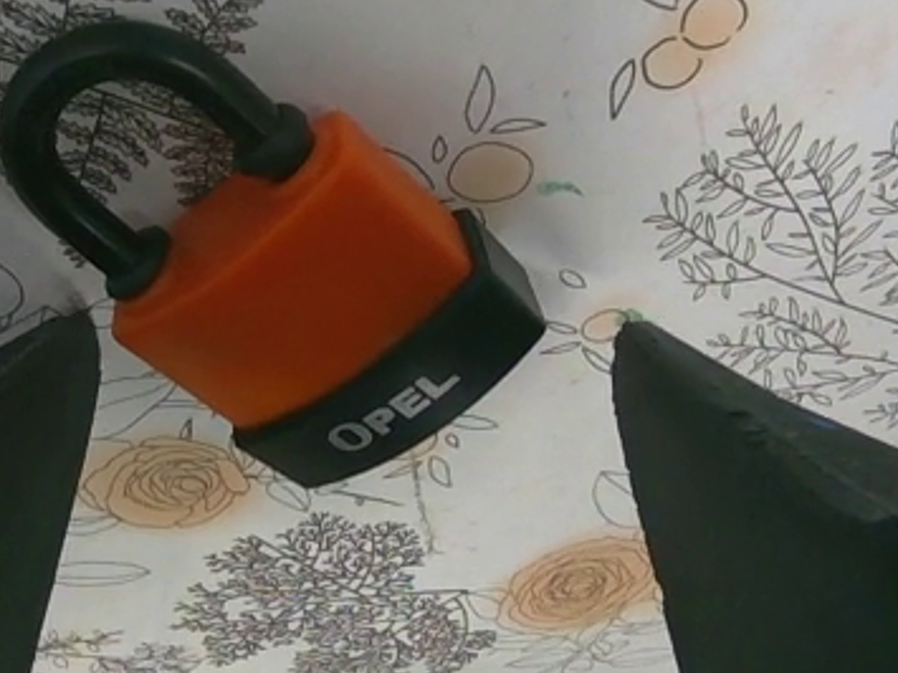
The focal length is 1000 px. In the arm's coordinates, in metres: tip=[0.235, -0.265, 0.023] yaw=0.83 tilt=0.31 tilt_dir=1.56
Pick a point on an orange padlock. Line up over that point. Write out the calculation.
Orange padlock: pixel (319, 302)
Where the gripper would land: (350, 344)
Error right in the image: about -0.007 m
Error up in the image: about 0.022 m
Image right, in the arm's axes = (cos(yaw), sin(yaw)) = (cos(0.83), sin(0.83)) = (0.675, 0.738)
Image up, in the arm's axes = (-sin(yaw), cos(yaw)) = (-0.738, 0.675)
Move = error right * image right + error up * image up = -0.007 * (0.675, 0.738) + 0.022 * (-0.738, 0.675) = (-0.021, 0.010) m
New position = tip + move = (0.235, -0.265) + (-0.021, 0.010) = (0.214, -0.255) m
Length of the move = sqrt((-0.021)^2 + 0.010^2) = 0.023 m
Already lined up (within 0.02 m)? 0.023 >= 0.02, so no
